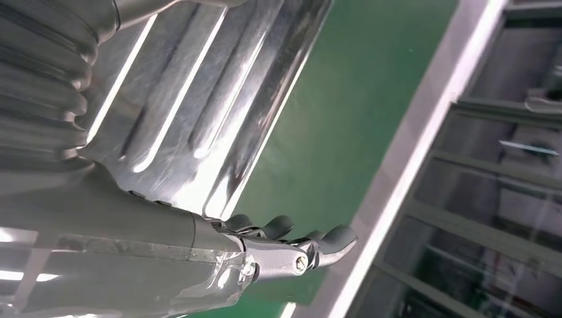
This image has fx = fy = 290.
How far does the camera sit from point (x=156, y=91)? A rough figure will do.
20 cm
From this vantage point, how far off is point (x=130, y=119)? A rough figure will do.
19 cm
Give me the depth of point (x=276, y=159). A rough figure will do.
42 cm
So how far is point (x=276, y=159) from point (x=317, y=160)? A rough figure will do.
9 cm
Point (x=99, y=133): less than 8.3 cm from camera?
No
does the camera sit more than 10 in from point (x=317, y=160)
Yes
